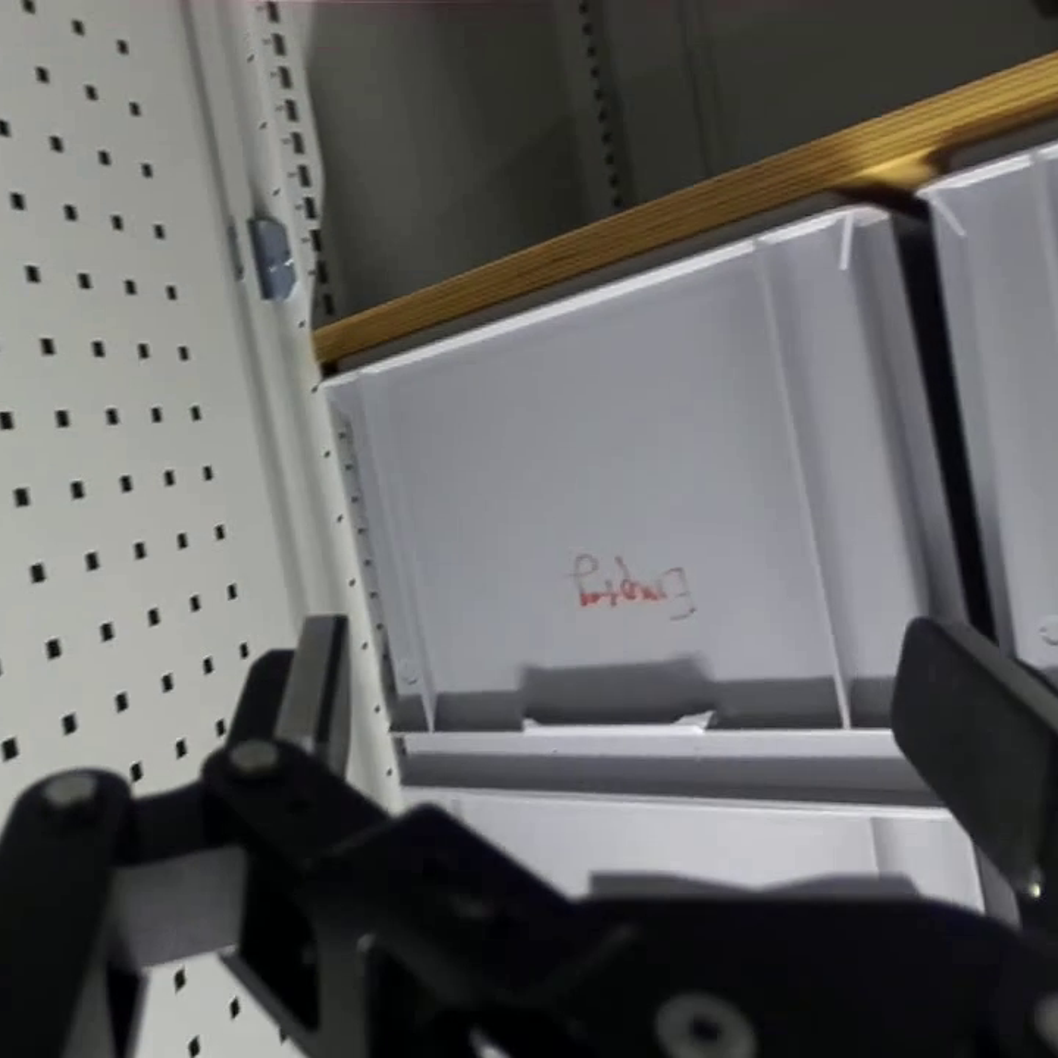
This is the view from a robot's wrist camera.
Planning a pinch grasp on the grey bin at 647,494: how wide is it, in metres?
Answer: Roughly 0.268 metres.
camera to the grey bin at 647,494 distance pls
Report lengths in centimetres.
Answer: Roughly 61.0 centimetres.
